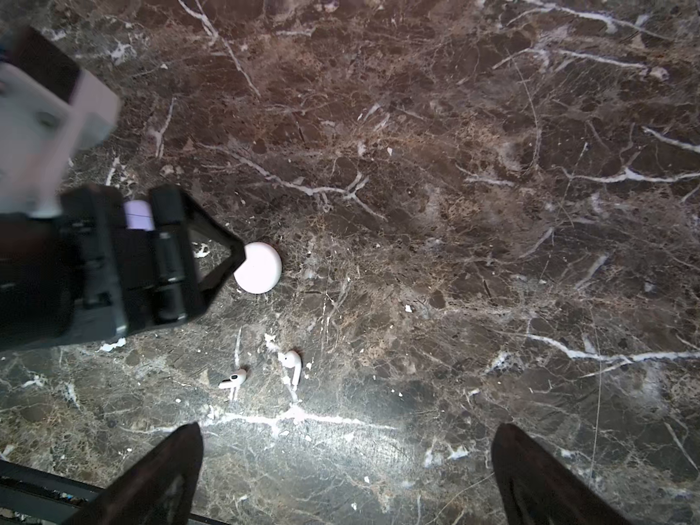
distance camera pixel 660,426 approx. 26.9 centimeters
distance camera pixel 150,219 approx. 14.9 centimeters
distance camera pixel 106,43 approx. 36.7 centimeters
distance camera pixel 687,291 approx. 28.2 centimeters
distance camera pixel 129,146 approx. 34.7 centimeters
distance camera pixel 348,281 approx. 30.8 centimeters
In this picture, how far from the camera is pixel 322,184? approx. 32.3 centimeters
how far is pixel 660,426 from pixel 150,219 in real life approx. 43.4 centimeters
